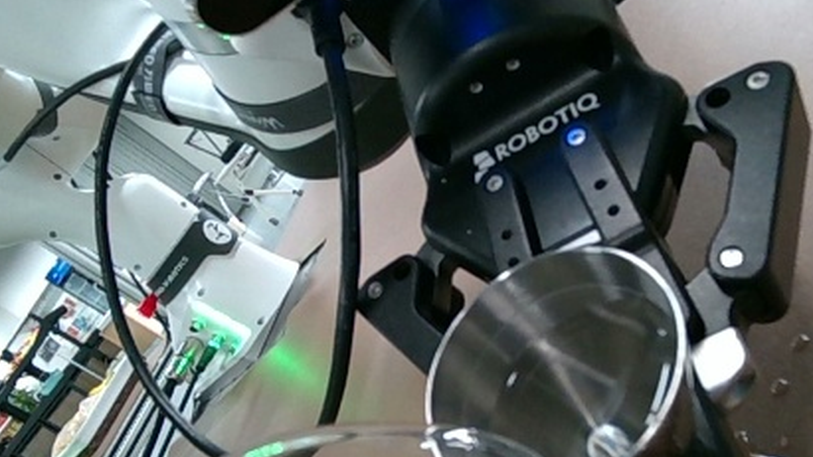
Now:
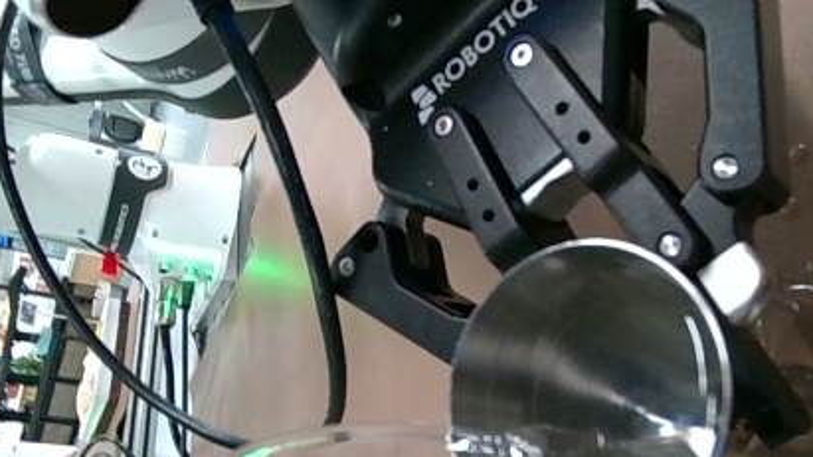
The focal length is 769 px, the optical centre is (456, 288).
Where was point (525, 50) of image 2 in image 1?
[580, 133]
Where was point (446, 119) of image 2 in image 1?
[497, 178]
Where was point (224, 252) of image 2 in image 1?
[254, 332]
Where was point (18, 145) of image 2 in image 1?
[118, 176]
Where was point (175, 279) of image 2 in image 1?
[200, 341]
